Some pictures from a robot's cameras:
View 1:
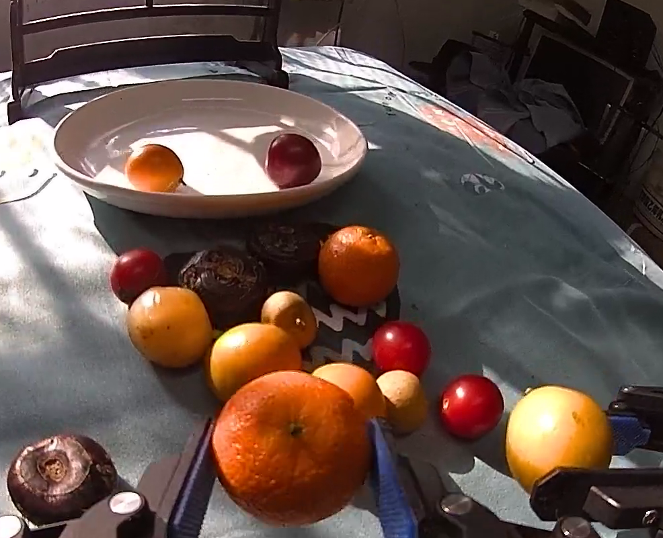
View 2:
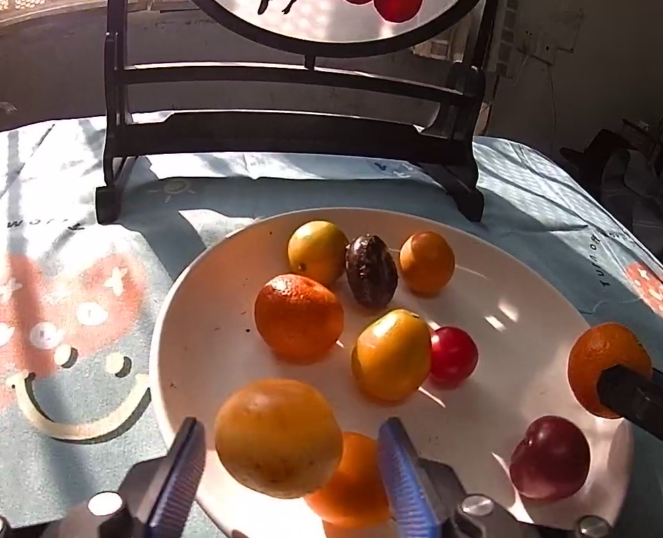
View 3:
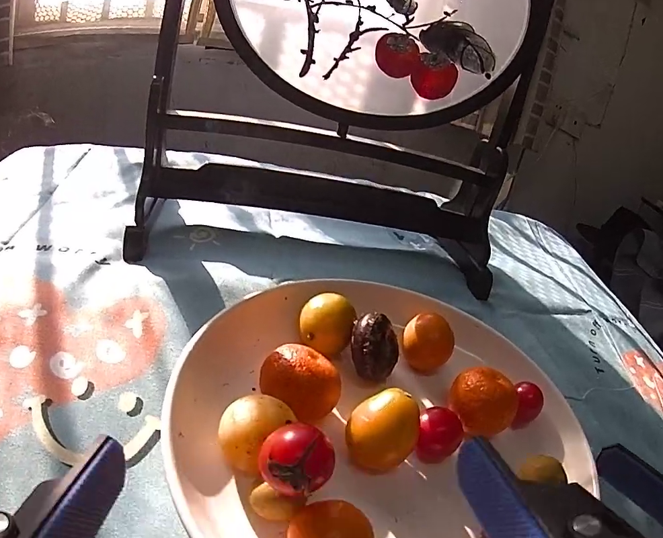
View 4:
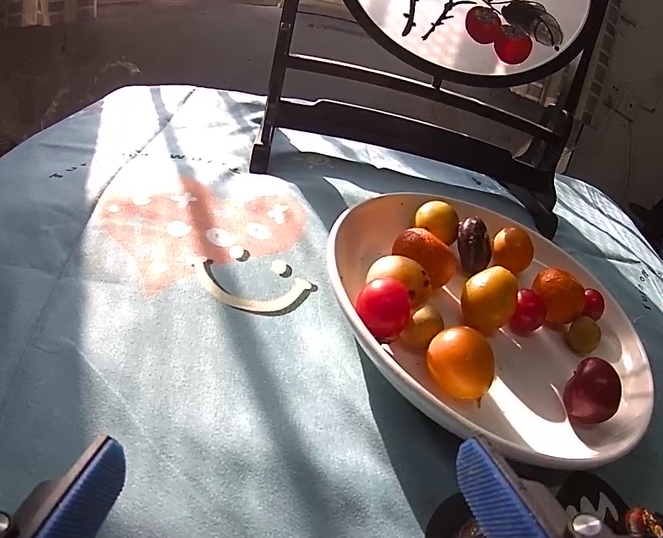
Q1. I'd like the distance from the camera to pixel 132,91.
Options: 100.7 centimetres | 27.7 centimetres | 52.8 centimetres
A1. 52.8 centimetres

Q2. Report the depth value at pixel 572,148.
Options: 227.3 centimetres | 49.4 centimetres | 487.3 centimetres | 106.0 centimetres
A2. 106.0 centimetres

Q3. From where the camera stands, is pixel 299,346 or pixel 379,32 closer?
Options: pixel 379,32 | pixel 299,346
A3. pixel 299,346

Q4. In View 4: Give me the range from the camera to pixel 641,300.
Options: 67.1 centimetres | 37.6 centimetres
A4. 37.6 centimetres

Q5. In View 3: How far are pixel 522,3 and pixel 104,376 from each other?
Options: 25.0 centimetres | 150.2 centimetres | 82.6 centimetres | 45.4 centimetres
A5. 45.4 centimetres

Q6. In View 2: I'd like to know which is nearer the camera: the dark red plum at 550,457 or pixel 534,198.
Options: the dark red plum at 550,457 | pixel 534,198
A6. the dark red plum at 550,457

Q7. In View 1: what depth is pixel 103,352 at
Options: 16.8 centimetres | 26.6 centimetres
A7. 16.8 centimetres

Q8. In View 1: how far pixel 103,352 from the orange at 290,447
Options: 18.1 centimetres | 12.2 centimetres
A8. 12.2 centimetres

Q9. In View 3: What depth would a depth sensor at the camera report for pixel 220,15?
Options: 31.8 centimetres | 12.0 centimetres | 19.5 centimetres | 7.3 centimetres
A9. 31.8 centimetres

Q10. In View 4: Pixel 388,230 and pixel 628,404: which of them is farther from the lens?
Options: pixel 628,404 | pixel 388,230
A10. pixel 388,230

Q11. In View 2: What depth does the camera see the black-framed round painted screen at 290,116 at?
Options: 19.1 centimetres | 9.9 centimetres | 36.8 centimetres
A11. 36.8 centimetres

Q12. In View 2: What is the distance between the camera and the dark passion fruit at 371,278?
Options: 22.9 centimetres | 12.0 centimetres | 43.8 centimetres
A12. 22.9 centimetres

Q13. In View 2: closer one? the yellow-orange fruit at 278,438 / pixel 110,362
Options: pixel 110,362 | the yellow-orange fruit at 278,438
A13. the yellow-orange fruit at 278,438

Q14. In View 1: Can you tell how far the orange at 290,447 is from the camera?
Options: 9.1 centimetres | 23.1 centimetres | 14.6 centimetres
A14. 9.1 centimetres

